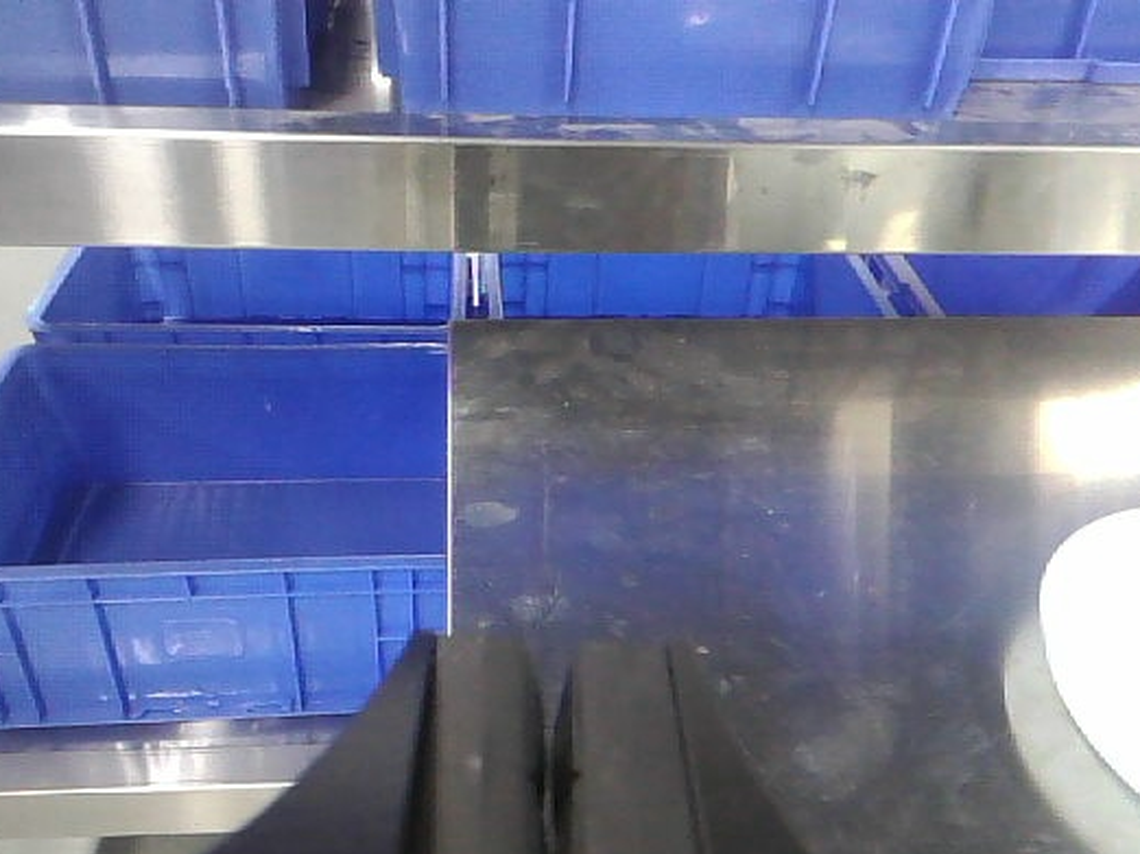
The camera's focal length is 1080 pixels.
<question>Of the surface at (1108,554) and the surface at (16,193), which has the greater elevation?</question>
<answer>surface at (16,193)</answer>
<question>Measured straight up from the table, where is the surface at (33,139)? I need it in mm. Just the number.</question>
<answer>107</answer>
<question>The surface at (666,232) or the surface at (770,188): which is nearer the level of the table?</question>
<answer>surface at (666,232)</answer>
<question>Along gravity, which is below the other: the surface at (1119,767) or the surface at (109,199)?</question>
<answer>surface at (1119,767)</answer>
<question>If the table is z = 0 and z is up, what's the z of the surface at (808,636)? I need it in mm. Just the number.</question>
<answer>0</answer>
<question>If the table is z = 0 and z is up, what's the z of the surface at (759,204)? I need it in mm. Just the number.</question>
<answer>71</answer>
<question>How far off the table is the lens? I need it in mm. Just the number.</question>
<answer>296</answer>
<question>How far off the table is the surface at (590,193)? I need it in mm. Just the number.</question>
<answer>78</answer>
